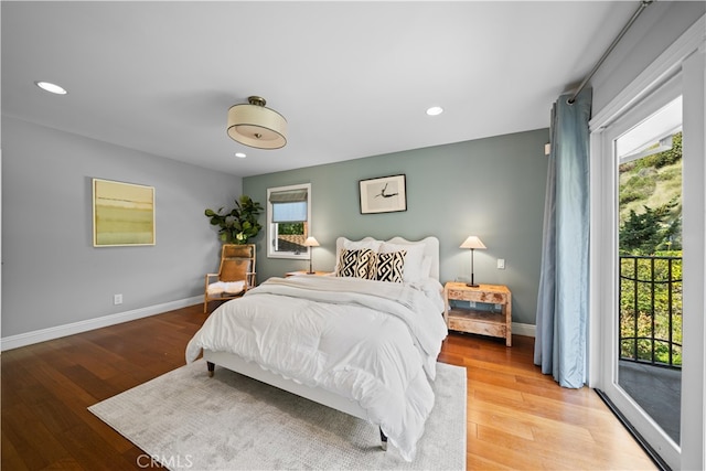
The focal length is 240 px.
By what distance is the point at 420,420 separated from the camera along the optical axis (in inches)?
50.7

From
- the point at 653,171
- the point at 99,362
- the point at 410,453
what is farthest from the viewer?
the point at 99,362

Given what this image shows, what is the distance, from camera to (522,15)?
4.37ft

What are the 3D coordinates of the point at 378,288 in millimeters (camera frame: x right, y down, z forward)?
(228, 466, 2137)

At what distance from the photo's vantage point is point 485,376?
2031mm

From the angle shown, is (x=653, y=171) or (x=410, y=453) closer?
(x=410, y=453)

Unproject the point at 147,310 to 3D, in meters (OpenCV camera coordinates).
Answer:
(-3.02, 1.10, 3.56)

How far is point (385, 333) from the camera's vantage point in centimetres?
144

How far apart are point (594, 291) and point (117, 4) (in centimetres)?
355

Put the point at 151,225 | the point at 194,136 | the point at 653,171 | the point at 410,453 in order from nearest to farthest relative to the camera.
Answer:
1. the point at 410,453
2. the point at 653,171
3. the point at 194,136
4. the point at 151,225

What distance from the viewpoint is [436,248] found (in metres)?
3.22

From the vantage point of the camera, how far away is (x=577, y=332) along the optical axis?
1.88 meters

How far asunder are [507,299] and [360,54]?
262 cm

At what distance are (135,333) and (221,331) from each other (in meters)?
2.02

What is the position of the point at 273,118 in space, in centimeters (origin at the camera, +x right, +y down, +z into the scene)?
(-66, -96, 199)

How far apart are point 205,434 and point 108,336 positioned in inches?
95.5

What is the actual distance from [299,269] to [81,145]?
326 cm

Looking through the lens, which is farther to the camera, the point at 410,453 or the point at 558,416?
the point at 558,416

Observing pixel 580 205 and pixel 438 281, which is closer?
pixel 580 205

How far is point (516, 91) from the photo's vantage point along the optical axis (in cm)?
203

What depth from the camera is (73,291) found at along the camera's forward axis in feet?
9.62

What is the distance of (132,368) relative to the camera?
2172mm

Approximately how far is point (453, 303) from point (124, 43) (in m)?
3.86
